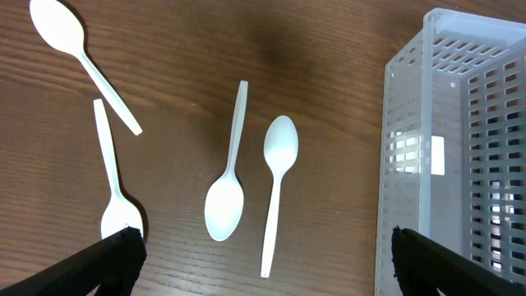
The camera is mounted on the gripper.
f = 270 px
**Measured against the white container located at (452, 196), does the white plastic spoon located at (57, 25) sit left or right in the frame?**
Left

**If the goal is to close the gap to the white plastic spoon located at (57, 25), should the gripper travel up or down in the image?**
Up

**Along the gripper's pointing axis, does a displacement of 10 cm leave the fingertips short of the plane level with the white container located at (452, 196)? (yes/no)**
Yes

